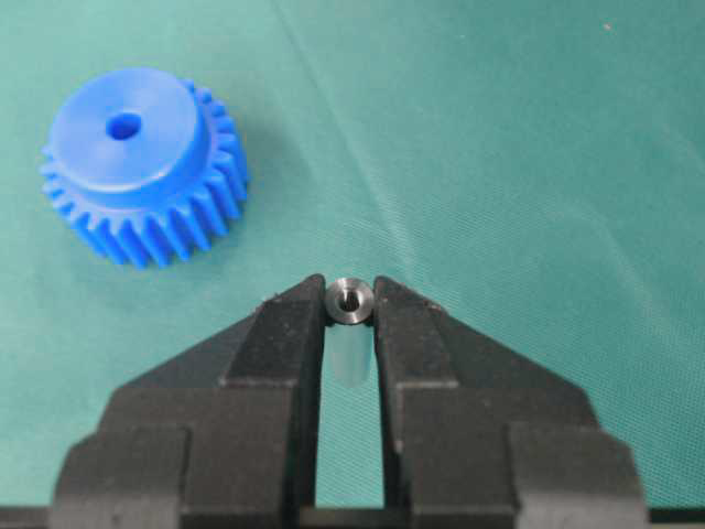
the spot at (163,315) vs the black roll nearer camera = black roll not found
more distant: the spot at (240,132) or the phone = not in this picture
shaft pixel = (350,301)
